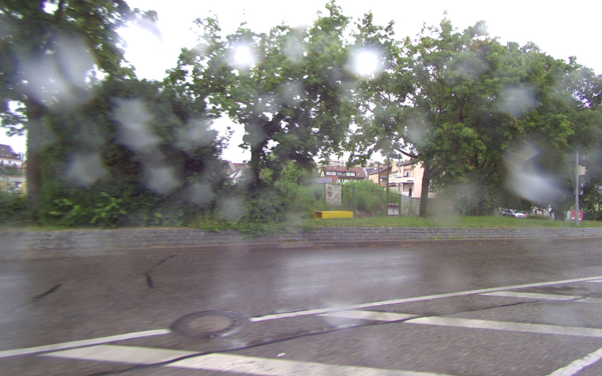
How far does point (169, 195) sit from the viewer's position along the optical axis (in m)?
8.35

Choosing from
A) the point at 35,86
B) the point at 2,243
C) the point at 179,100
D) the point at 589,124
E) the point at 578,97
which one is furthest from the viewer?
the point at 578,97

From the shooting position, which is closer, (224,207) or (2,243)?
(2,243)

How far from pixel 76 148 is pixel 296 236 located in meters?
5.32

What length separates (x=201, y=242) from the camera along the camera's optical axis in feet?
25.6

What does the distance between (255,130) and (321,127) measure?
2.06m

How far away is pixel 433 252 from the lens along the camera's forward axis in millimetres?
7886

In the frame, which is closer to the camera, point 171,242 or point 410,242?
point 171,242

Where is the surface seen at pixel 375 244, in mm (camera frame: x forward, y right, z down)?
(9051, 1988, 1447)

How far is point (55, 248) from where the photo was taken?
6519 mm

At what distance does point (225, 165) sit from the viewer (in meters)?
9.39

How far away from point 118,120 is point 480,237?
10.8 meters

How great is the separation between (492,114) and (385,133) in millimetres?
4293

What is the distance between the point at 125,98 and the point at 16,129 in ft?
9.28

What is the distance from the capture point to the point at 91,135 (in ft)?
24.2

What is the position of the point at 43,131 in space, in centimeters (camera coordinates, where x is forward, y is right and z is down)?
(836, -630, -133)

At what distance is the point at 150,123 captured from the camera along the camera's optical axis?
7626 millimetres

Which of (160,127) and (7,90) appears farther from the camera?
(7,90)

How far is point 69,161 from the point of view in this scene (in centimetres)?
762

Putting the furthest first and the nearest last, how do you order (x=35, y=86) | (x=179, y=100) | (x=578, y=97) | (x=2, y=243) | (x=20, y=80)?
(x=578, y=97) → (x=20, y=80) → (x=35, y=86) → (x=179, y=100) → (x=2, y=243)

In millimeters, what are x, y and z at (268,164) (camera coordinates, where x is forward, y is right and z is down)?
(9800, -938, -640)

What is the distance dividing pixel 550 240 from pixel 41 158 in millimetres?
14881

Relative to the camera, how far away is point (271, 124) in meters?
9.10
